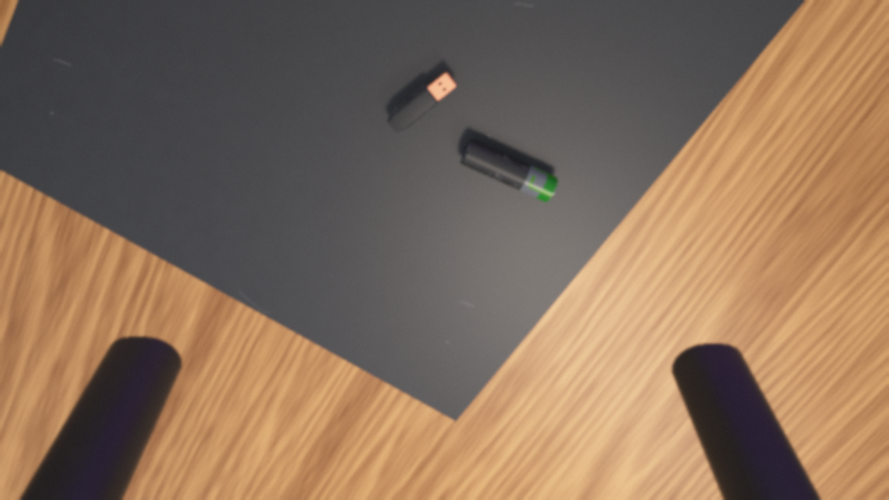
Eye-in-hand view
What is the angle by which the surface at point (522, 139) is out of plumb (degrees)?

90 degrees

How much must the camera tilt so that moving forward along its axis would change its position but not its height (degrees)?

66 degrees

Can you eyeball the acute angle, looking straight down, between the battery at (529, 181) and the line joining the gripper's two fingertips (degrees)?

23 degrees

